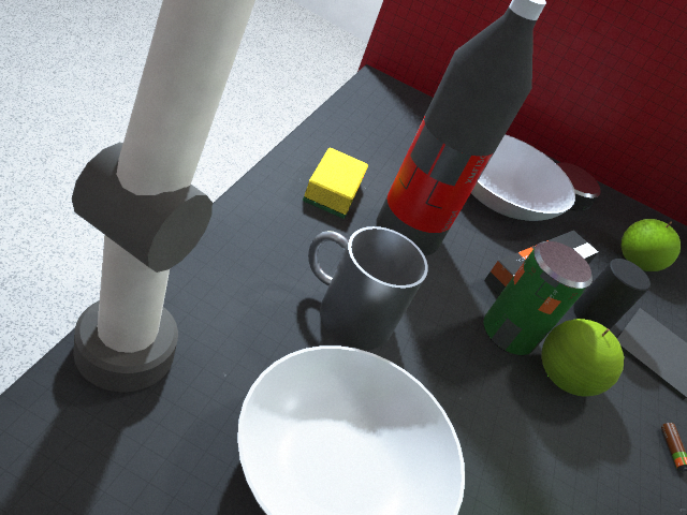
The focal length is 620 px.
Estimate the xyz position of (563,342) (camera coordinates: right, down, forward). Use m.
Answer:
(0.228, 0.089, 0.643)

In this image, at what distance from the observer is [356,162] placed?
0.80 meters

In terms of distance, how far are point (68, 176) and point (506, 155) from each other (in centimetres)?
132.3

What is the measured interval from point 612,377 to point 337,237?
1.035ft

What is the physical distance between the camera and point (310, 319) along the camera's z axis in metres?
0.63

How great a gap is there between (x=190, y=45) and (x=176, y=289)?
31.0cm

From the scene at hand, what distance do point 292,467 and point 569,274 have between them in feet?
1.08

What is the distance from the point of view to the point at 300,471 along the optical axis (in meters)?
0.51

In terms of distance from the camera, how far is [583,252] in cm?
81.6

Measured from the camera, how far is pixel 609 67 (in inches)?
37.71

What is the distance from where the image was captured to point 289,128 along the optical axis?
2.32 meters

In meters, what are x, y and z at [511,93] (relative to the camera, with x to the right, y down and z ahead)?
(0.166, -0.162, 0.612)

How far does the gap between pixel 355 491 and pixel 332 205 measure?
0.36 m

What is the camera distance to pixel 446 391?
2.042 ft

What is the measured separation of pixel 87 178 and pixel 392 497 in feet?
1.13

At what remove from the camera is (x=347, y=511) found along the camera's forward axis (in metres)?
0.49

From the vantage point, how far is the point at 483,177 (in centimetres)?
94.1

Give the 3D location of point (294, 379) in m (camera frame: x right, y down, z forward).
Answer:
(-0.043, 0.107, 0.541)
